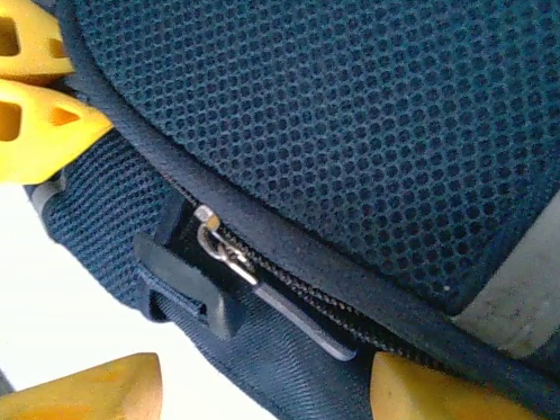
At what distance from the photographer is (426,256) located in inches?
2.98

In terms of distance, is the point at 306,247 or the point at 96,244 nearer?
the point at 306,247

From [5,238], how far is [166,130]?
287 millimetres

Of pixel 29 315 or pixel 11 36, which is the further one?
pixel 29 315

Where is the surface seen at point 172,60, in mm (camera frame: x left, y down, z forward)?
(23, -31, 92)

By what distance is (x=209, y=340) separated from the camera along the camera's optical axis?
0.448ft

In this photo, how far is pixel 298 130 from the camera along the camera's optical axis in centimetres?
8.3

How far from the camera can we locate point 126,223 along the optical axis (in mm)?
123

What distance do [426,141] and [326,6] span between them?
0.105ft

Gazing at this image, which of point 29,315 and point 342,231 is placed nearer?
point 342,231

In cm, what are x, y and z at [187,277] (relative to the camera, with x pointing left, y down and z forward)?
(2.3, 1.7, 11.1)

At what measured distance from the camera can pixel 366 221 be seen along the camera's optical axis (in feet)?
0.261

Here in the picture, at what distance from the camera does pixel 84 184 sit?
0.418ft

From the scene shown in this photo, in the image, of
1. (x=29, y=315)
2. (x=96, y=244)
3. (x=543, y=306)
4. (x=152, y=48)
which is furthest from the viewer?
(x=29, y=315)

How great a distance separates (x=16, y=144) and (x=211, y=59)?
0.177 ft

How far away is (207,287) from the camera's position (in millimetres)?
108

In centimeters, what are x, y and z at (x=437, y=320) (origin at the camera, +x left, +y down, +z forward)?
(-2.7, 1.9, 7.5)

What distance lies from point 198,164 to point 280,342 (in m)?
0.053

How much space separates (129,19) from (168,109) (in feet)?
0.079

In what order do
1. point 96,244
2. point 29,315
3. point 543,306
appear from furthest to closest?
1. point 29,315
2. point 96,244
3. point 543,306

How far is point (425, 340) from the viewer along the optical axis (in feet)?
0.251

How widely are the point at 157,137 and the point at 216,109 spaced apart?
1.4 cm

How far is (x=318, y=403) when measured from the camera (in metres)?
0.114
